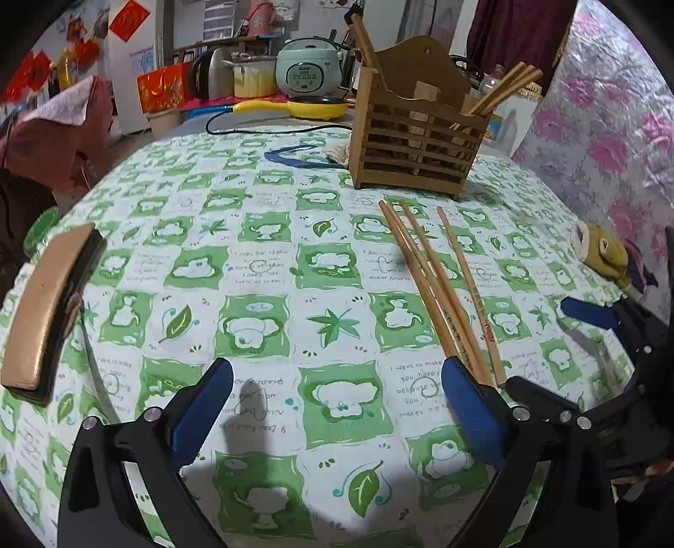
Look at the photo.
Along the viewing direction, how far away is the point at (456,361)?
0.103 m.
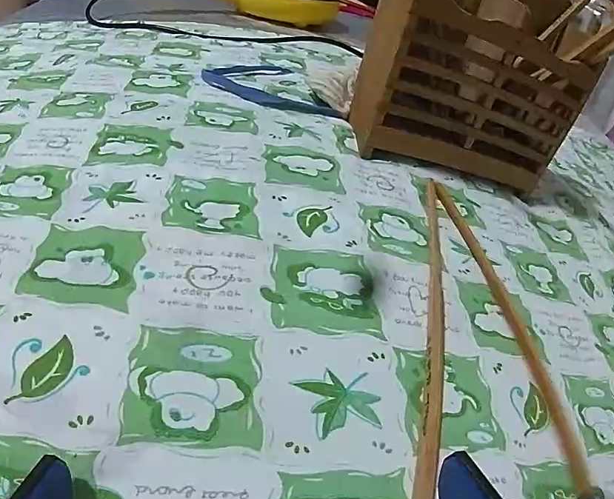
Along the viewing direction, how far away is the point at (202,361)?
0.144 m.
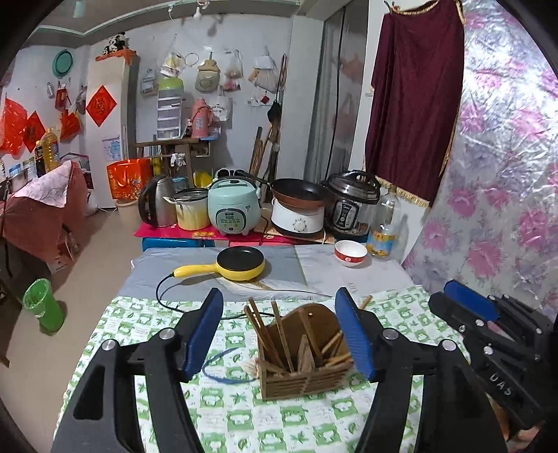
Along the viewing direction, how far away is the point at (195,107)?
1.557 m.
